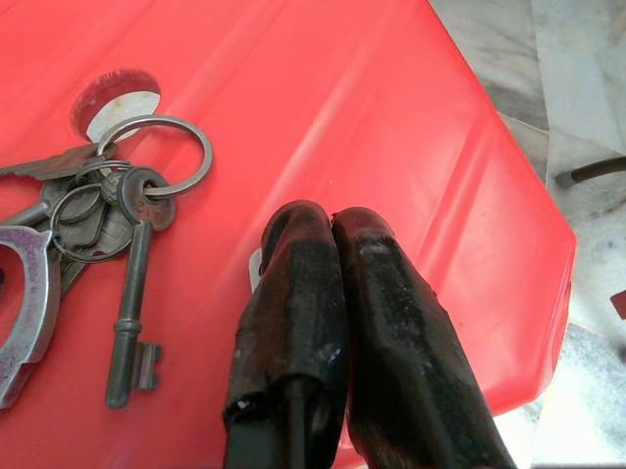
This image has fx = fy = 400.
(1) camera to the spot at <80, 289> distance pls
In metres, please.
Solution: About 0.109 m from the camera.
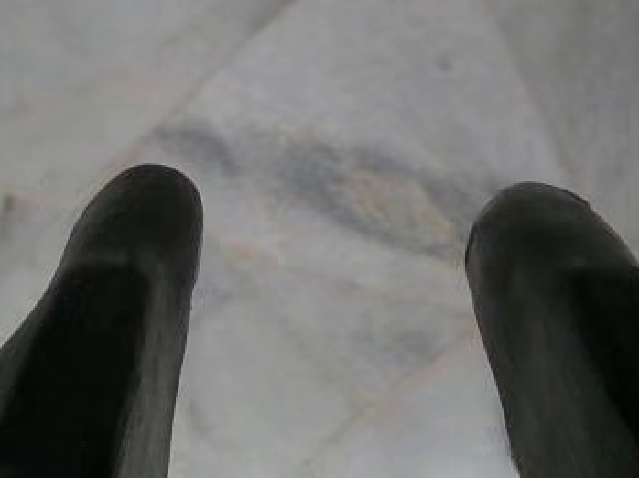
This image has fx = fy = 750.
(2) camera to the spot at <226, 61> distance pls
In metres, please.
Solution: About 0.662 m from the camera.
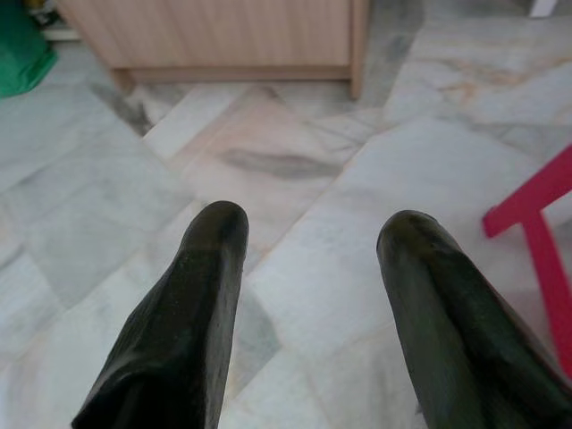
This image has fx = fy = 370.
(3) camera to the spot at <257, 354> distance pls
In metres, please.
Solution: About 0.567 m from the camera.
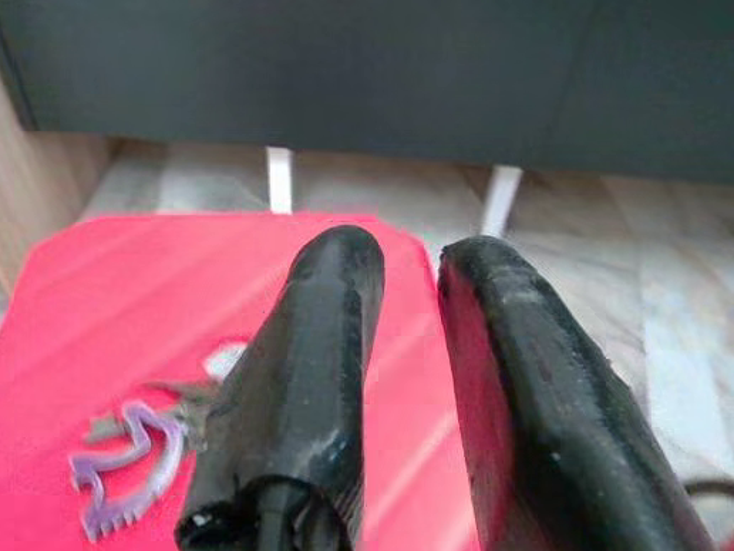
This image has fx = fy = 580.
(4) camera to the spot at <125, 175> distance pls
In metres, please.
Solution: About 1.146 m from the camera.
